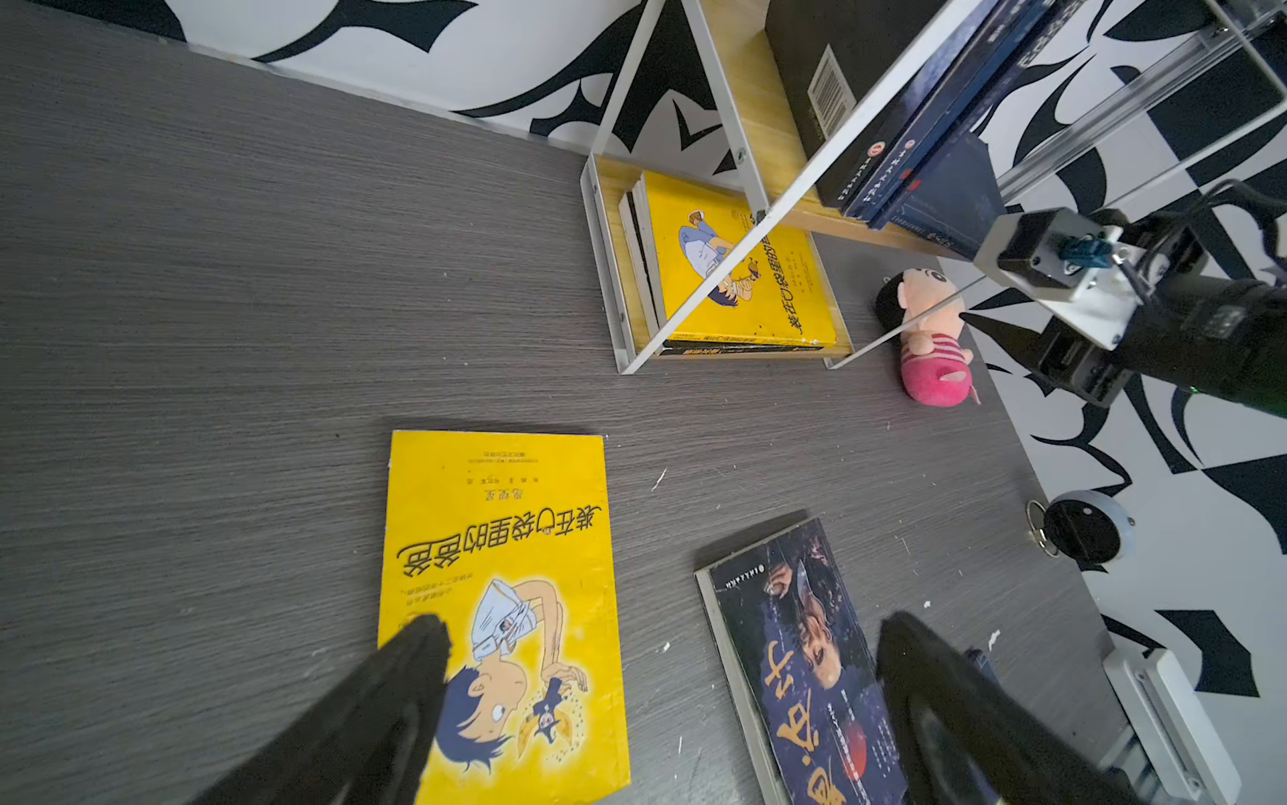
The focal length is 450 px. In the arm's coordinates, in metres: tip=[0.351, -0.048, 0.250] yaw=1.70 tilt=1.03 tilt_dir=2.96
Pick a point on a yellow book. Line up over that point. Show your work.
Yellow book: at (501, 592)
Spot straight below the gripper: (488, 646)
Gap right in the picture ~ 0.004 m
Gap up in the picture ~ 0.028 m
Picture right, in the arm's axes = (cos(yaw), sin(yaw)) = (cos(1.70), sin(1.70)) = (-0.129, 0.992)
Picture up, in the arm's axes = (-sin(yaw), cos(yaw)) = (-0.992, -0.129)
Move = gap right * picture right + gap up * picture up = 0.004 * (-0.129, 0.992) + 0.028 * (-0.992, -0.129) = (-0.028, 0.000) m
Target = tip + move = (0.351, -0.048) + (-0.028, 0.000) = (0.323, -0.048) m
Length of the move = sqrt((-0.028)**2 + 0.000**2) = 0.028 m
Lined up before moving (within 0.02 m)? 0.028 >= 0.02, so no
